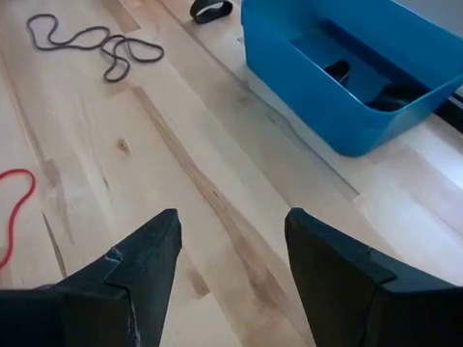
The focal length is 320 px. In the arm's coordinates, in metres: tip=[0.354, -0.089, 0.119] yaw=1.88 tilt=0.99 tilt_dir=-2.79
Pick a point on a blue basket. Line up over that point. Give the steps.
Blue basket: pixel (364, 78)
Where the gripper would land: (234, 307)
Error right in the image ≈ 0.145 m
Error up in the image ≈ 0.221 m
Image right, in the arm's axes = (cos(yaw), sin(yaw)) = (cos(1.88), sin(1.88)) = (-0.304, 0.953)
Image up, in the arm's axes = (-sin(yaw), cos(yaw)) = (-0.953, -0.304)
Move = error right · image right + error up · image up = 0.145 · (-0.304, 0.953) + 0.221 · (-0.953, -0.304) = (-0.255, 0.071) m
Target = tip + move = (0.354, -0.089) + (-0.255, 0.071) = (0.099, -0.018) m
Distance to move = √((-0.255)² + 0.071²) = 0.265 m
Lined up before the move (within 0.02 m)? 0.265 ≥ 0.02, so no
